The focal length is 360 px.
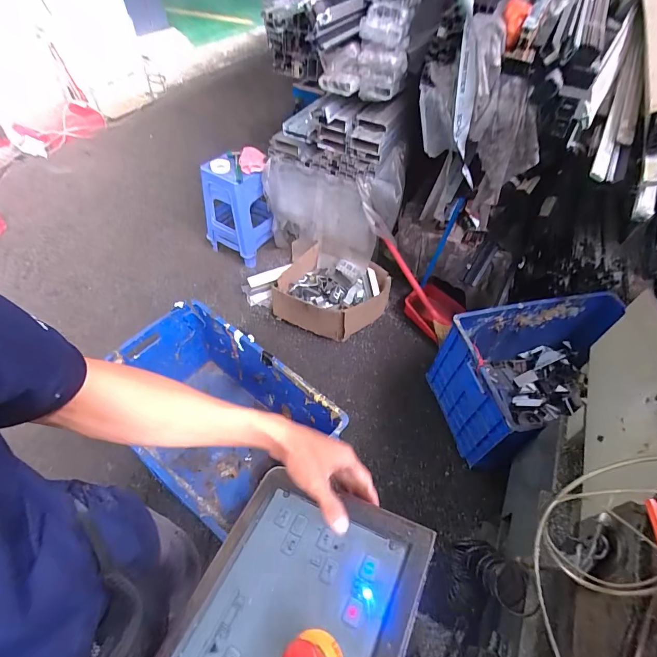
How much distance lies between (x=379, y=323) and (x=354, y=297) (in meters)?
0.295

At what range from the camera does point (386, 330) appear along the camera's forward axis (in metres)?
2.106

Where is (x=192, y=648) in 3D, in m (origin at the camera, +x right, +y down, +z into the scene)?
(-0.152, 0.359, 0.404)

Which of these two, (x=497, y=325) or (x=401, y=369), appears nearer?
(x=497, y=325)

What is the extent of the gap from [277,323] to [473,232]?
111.3cm

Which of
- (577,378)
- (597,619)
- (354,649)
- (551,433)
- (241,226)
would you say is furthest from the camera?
(241,226)

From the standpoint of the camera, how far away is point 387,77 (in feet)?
4.911

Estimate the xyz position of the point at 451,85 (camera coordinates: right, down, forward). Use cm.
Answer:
(44.3, -87.3, 129.7)

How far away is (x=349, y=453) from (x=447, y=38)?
1506 millimetres

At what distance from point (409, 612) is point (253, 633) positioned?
175mm

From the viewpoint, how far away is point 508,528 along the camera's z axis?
44.68 inches

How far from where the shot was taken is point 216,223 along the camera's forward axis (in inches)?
86.02

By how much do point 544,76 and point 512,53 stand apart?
0.471 ft

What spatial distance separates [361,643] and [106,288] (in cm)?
215.9

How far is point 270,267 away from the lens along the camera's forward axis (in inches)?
83.59

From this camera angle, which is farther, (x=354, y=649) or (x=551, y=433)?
(x=551, y=433)

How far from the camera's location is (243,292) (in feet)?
6.908

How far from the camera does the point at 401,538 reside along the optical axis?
1.405ft

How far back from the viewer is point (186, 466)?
144.0 centimetres

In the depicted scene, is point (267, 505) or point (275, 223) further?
point (275, 223)

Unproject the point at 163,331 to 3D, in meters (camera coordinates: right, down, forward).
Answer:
(-0.646, 0.013, 1.412)

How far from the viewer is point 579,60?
1169mm

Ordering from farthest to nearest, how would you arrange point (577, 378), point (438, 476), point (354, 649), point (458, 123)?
point (577, 378)
point (438, 476)
point (458, 123)
point (354, 649)
